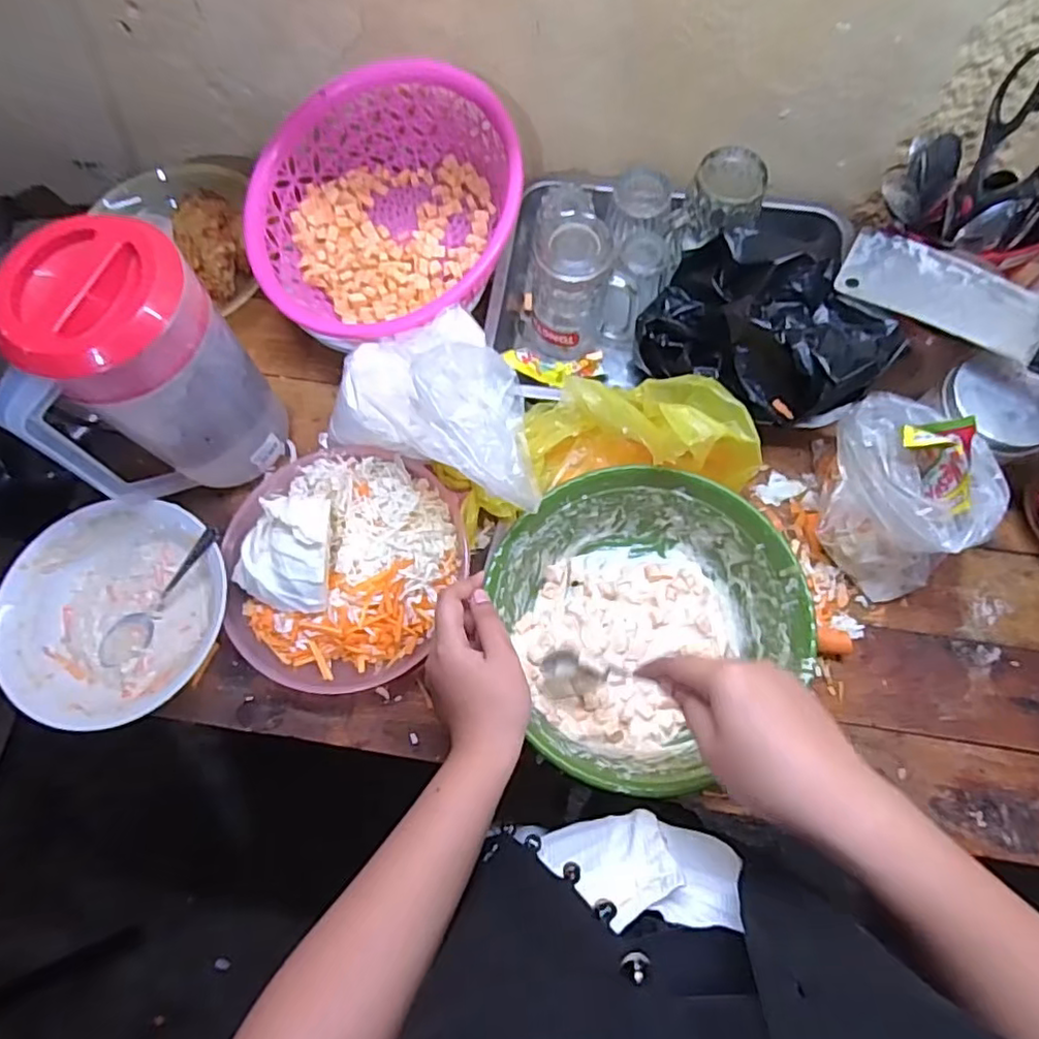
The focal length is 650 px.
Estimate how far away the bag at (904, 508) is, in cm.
52.9
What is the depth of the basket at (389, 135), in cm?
61.0
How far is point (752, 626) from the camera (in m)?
0.474
